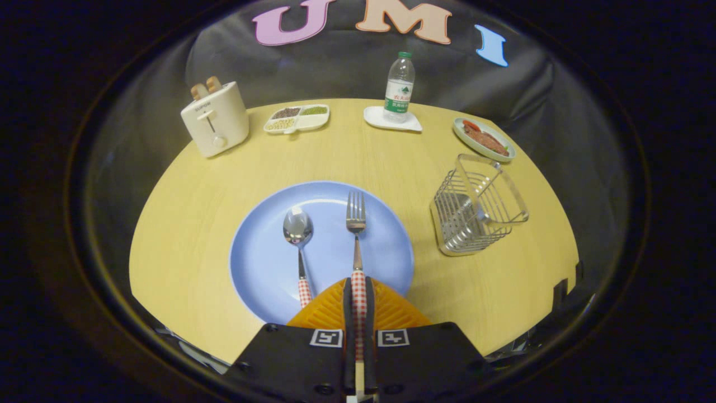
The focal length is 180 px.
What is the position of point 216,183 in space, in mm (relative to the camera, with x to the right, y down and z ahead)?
(-274, -55, 262)

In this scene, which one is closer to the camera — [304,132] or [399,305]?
[399,305]

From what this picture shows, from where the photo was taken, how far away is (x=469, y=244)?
188mm

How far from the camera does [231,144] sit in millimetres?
306

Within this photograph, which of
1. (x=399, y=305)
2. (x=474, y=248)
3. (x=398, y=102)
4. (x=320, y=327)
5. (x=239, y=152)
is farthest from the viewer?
(x=398, y=102)

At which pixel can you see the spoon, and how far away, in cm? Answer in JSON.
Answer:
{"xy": [298, 240], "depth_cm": 20.0}

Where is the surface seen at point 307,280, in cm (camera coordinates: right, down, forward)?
(-5.9, 8.9, 18.0)

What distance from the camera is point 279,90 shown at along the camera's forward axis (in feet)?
1.671

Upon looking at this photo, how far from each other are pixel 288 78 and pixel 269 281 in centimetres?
73.2

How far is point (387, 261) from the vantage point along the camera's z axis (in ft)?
0.639

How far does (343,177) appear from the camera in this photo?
0.944 feet

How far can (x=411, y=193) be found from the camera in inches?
10.88

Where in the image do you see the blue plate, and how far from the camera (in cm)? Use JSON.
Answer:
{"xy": [262, 262], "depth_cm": 18.5}

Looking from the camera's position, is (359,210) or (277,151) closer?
(359,210)

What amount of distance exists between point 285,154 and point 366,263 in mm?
268

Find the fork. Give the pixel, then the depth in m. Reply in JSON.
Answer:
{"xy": [356, 224], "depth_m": 0.203}

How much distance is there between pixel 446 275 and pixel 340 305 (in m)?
0.156

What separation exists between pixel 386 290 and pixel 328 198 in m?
0.161

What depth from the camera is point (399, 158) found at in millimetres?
330

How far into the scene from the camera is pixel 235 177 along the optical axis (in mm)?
273

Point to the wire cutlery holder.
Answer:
(478, 204)
